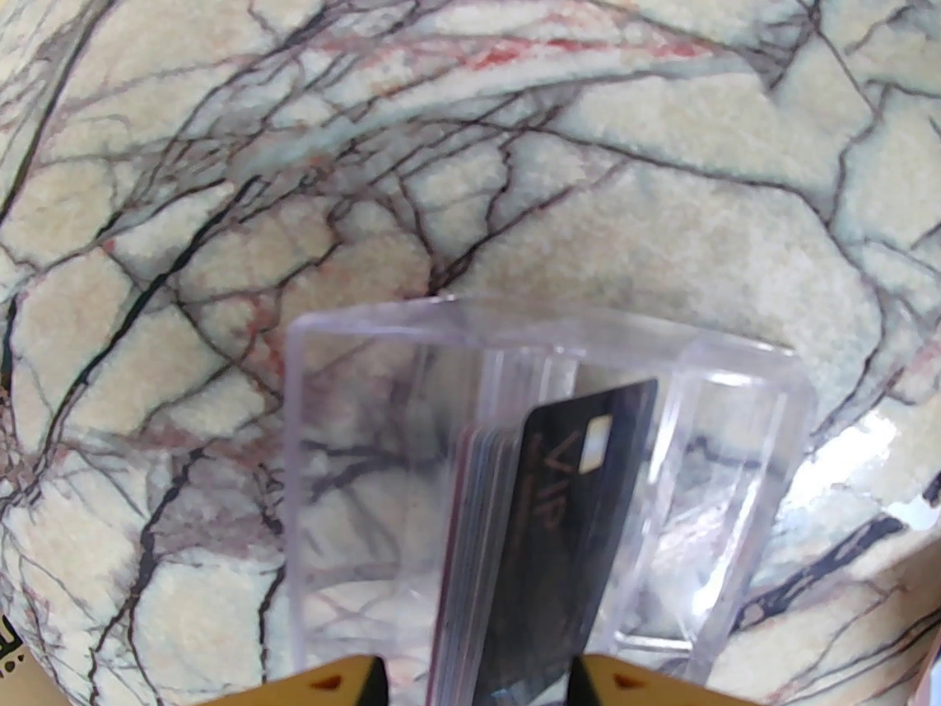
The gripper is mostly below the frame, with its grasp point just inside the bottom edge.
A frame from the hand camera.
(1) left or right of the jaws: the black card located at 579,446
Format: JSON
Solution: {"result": "right"}
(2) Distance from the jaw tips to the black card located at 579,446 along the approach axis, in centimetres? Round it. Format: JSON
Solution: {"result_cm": 3}
